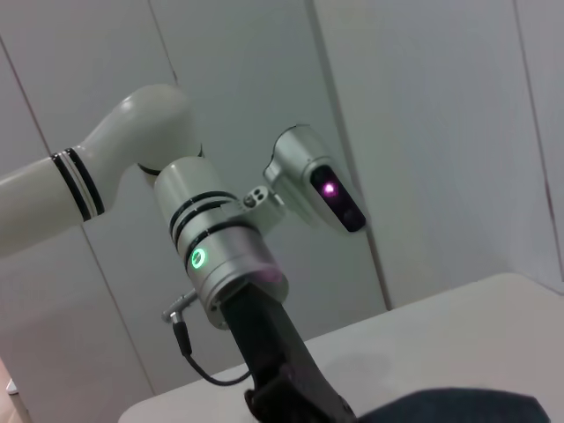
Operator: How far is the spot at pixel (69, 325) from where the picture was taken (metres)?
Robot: 1.49 m
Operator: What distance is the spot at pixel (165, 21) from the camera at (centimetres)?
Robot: 125 cm
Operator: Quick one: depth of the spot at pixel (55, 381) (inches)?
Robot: 61 in
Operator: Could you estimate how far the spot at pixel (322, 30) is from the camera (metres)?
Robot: 1.15 m
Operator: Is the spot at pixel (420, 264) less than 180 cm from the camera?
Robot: Yes
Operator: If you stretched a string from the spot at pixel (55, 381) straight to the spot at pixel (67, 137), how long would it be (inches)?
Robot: 28 in
